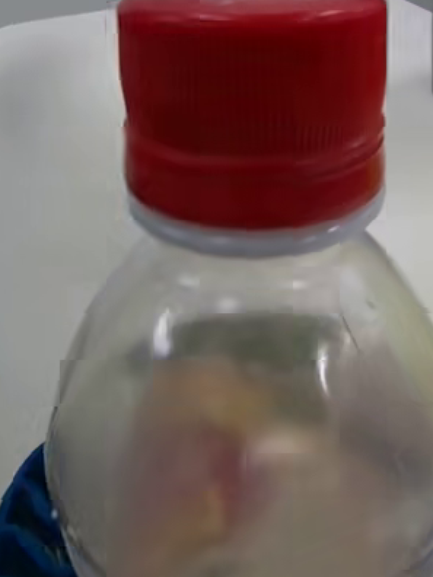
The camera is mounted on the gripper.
[request] Give the depth of pixel x=18, y=245 relative to the camera. I need it in mm. Number only.
[reply] 402
[request] how far away is pixel x=115, y=72 from pixel x=63, y=309
I need it in mm. Number only.
[reply] 422
[request] Of the two, pixel x=115, y=72 and pixel x=82, y=276, which is closest to the camera?
[reply] pixel x=82, y=276
[request] How far back from the lens is pixel x=79, y=316 (mm)? Number only.
[reply] 342
[request] Which lies at the greater depth: pixel x=82, y=86 or pixel x=92, y=274?
[reply] pixel x=82, y=86
[request] Pixel x=18, y=245 and pixel x=79, y=316: distance (mm)? Number only.
[reply] 94
